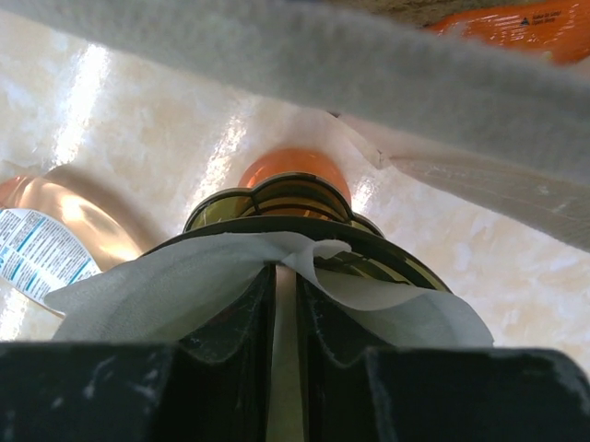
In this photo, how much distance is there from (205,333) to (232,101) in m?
0.217

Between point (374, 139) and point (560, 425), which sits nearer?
point (560, 425)

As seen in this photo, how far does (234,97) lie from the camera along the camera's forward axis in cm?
26.2

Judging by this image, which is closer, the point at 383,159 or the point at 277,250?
the point at 277,250

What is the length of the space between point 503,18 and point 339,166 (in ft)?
0.514

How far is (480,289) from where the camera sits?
0.312 m

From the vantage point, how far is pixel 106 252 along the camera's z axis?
10.06 inches

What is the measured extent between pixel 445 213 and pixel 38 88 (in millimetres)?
323

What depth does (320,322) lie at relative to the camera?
88mm

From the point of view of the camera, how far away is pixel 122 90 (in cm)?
26.1

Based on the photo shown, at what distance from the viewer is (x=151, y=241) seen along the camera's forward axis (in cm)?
29.8

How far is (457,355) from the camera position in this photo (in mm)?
33

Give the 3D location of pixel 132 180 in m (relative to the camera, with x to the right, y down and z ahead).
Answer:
(-0.127, -0.034, 0.282)

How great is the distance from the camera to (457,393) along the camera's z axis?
3.1 centimetres

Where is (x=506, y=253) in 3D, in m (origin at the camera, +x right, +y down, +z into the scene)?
(0.178, 0.025, 0.301)

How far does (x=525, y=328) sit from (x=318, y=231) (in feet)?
0.946
